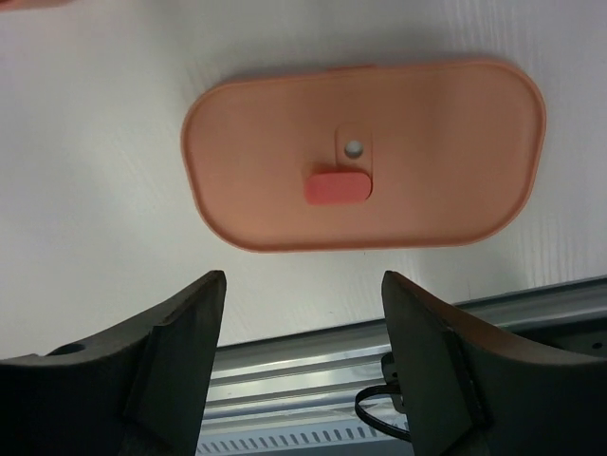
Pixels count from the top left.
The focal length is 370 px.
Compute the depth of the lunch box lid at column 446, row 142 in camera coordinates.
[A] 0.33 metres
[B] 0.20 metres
B
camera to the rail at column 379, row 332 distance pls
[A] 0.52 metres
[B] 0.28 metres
B
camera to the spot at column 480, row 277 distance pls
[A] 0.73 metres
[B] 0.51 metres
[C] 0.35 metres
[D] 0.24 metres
D
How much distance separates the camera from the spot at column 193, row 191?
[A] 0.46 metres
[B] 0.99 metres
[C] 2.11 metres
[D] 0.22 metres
D
